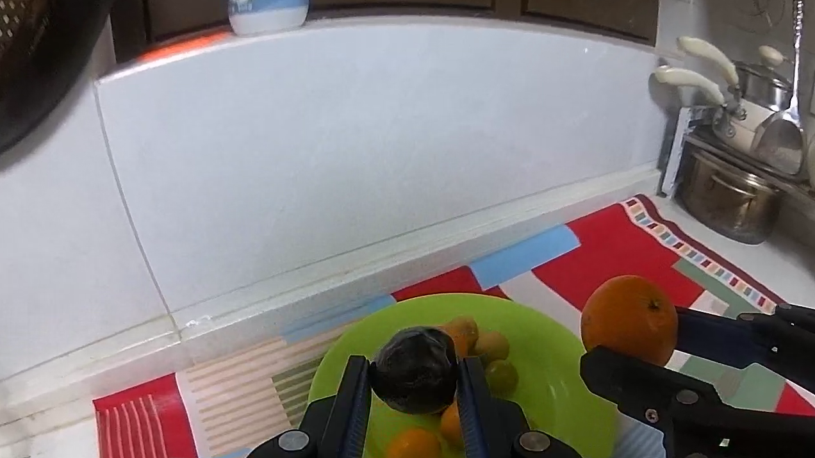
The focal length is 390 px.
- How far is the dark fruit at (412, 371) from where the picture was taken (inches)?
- Looks like 4.2in.
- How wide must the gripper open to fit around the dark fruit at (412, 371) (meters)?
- Roughly 0.025m.
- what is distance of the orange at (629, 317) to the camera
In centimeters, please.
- Around 12.5cm.
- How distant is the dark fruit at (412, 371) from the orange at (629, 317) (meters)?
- ~0.081m
